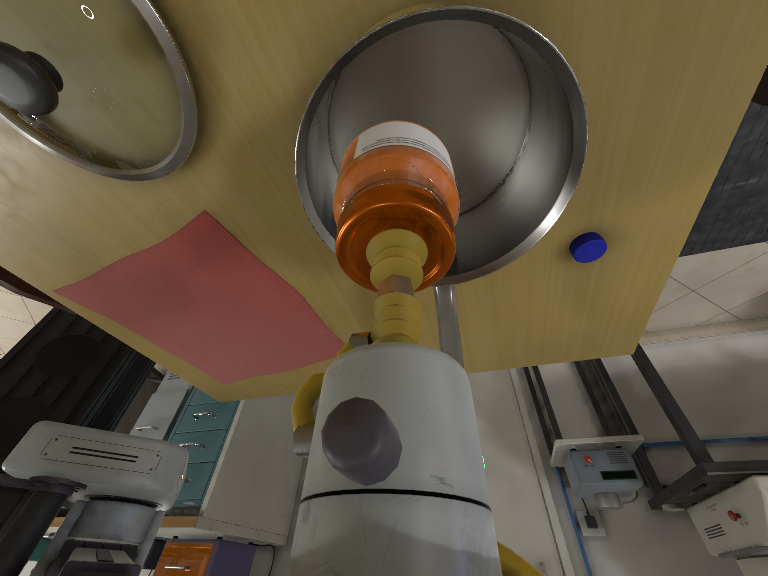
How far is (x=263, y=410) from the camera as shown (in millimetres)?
1536

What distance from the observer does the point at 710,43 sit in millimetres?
212

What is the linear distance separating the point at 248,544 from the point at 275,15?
1877mm

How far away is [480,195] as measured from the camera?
0.968 ft

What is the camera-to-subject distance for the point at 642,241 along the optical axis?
1.090 ft

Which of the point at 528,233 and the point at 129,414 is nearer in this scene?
the point at 528,233

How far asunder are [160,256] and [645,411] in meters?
1.916

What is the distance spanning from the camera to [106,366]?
0.756 meters

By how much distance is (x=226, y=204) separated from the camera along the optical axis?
318mm

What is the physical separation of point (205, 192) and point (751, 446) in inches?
80.20

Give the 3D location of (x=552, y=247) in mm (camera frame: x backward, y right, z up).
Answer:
(-342, 188, 45)

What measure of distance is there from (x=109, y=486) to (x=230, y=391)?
0.919 ft

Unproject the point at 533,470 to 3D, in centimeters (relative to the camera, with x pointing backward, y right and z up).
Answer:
(-140.5, 68.3, -83.4)

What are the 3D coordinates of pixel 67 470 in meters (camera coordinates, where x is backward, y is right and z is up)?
(-0.570, -0.586, -0.338)

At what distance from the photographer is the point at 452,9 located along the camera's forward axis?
136 mm

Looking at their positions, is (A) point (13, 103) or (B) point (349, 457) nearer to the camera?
(B) point (349, 457)

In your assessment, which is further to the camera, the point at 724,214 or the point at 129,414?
the point at 129,414

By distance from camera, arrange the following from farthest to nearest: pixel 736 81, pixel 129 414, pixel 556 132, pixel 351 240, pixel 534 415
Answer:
1. pixel 129 414
2. pixel 534 415
3. pixel 736 81
4. pixel 556 132
5. pixel 351 240

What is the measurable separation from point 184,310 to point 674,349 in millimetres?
2104

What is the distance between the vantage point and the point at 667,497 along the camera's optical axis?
1.066 meters

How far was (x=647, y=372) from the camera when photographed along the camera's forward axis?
108.4 centimetres

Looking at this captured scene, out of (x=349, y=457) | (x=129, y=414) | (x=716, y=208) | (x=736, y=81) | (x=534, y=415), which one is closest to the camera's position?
(x=349, y=457)

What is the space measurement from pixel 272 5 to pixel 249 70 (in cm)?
4.6
